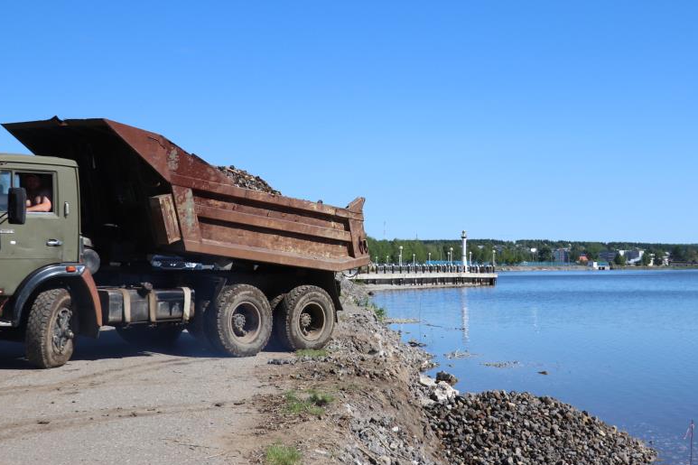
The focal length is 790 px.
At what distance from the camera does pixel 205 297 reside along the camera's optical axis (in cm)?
1481

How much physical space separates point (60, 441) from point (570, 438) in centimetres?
951

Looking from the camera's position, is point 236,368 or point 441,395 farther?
point 441,395

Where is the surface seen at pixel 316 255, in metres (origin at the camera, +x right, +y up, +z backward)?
(-0.64, -0.46, -15.89)

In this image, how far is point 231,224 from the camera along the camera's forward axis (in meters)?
14.6

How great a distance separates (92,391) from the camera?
11.4 metres

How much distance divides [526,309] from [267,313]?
53.5 meters

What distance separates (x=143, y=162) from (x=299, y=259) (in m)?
3.65

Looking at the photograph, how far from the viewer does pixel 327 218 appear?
52.6 ft

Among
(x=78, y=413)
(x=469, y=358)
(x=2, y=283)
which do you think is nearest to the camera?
(x=78, y=413)

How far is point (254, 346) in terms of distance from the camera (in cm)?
1508

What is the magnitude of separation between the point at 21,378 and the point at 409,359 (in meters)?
14.0

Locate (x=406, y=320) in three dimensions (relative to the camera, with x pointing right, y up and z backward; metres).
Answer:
(3.73, -5.70, -50.45)

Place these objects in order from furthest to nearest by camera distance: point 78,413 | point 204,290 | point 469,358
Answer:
point 469,358, point 204,290, point 78,413

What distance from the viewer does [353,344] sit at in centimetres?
1863

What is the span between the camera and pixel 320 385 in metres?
12.3

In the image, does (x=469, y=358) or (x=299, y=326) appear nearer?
(x=299, y=326)

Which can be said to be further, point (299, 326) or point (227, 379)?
point (299, 326)

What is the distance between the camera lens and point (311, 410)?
10.3 metres

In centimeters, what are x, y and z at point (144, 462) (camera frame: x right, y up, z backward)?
(-198, -225, -787)

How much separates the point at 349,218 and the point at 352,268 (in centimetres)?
107

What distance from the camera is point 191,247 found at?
1380 centimetres

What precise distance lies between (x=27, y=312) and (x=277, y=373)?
3.97m
